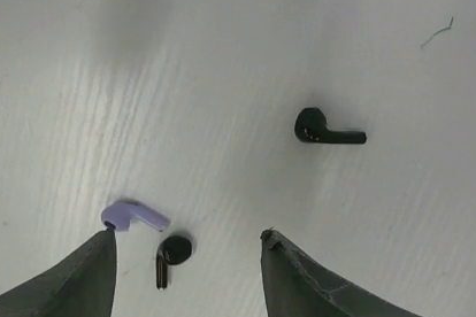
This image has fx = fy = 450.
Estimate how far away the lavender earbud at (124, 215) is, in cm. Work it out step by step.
Actual size ≈ 3.1 cm
Opposite edges: (101, 215), (163, 215)
Size in the image = 163 − 101 = 62 px
Distance from the camera = focal length × actual size ÷ size in the image = 450 × 3.1 ÷ 62 = 22.5 cm
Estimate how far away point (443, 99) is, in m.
0.20
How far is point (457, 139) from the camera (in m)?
0.20
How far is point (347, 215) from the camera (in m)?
0.22
